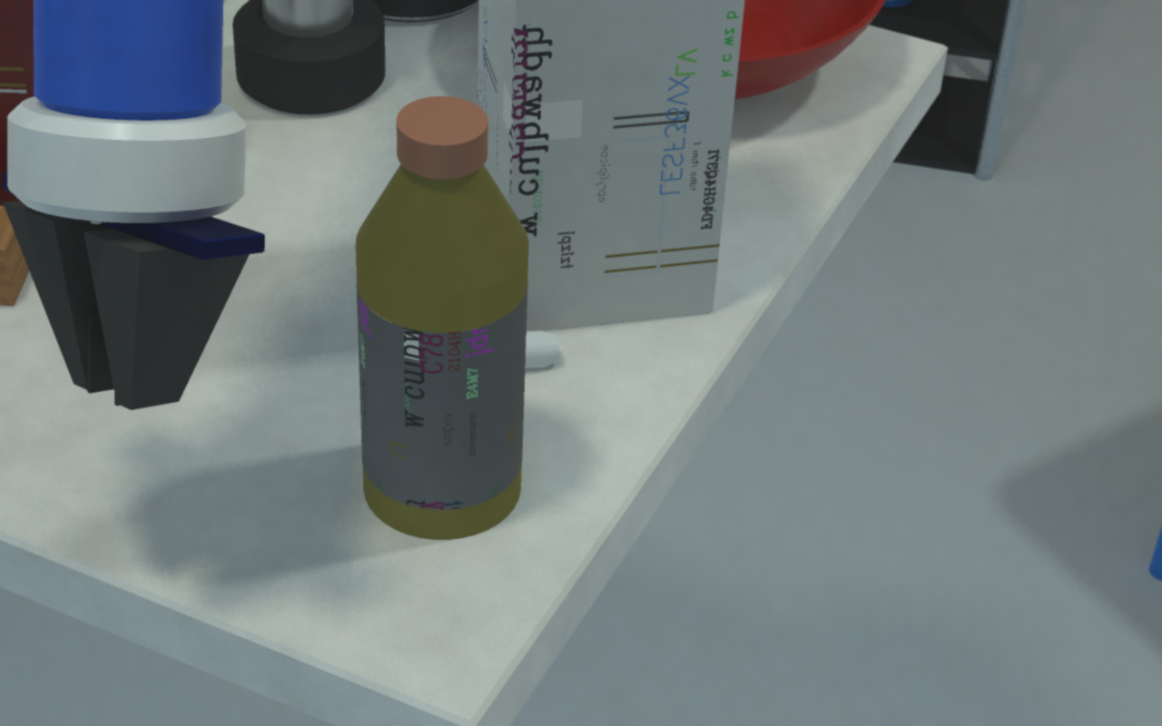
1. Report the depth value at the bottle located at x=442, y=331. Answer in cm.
70.1 centimeters
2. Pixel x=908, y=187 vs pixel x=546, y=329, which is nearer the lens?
Pixel x=546, y=329
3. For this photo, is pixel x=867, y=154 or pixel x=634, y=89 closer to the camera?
Pixel x=634, y=89
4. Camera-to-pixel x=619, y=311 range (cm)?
86.1 centimeters
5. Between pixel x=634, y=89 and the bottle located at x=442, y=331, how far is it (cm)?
14.8 centimeters
